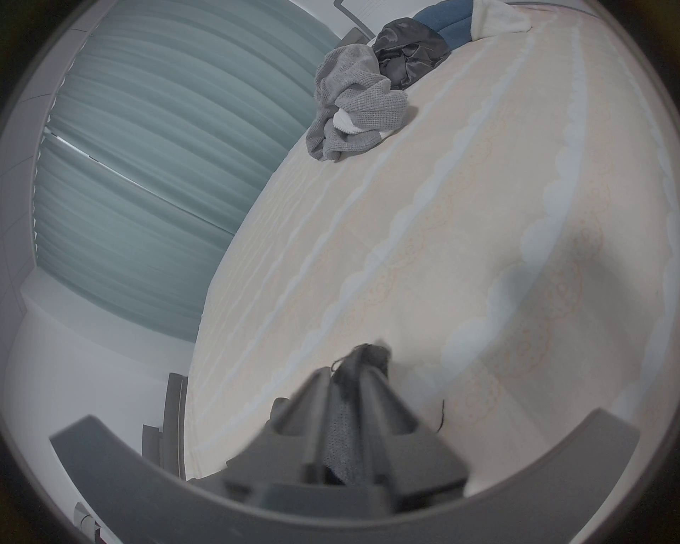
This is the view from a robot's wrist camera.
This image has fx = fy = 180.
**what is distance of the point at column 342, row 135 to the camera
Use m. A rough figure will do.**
0.23 m

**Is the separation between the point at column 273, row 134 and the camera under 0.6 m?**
no

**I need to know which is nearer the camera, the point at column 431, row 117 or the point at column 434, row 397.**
the point at column 434, row 397

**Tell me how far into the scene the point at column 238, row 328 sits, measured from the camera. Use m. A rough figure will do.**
0.30 m

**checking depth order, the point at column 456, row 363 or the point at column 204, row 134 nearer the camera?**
the point at column 456, row 363

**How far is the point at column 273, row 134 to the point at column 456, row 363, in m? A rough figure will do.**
1.53 m

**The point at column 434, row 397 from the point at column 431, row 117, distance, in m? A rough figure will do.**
0.23 m

